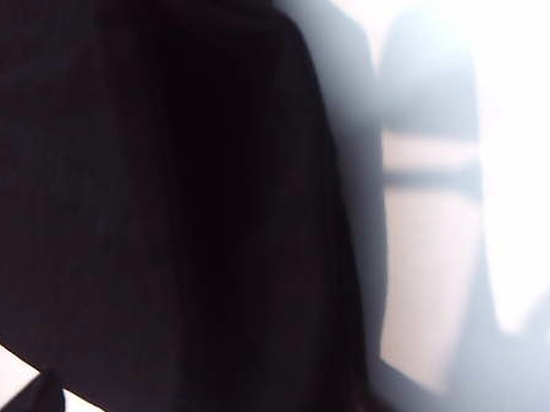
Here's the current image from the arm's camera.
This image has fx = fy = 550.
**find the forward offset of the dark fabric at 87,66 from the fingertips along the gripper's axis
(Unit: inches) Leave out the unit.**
6.1

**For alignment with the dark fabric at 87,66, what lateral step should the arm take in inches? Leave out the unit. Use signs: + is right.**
-2.5

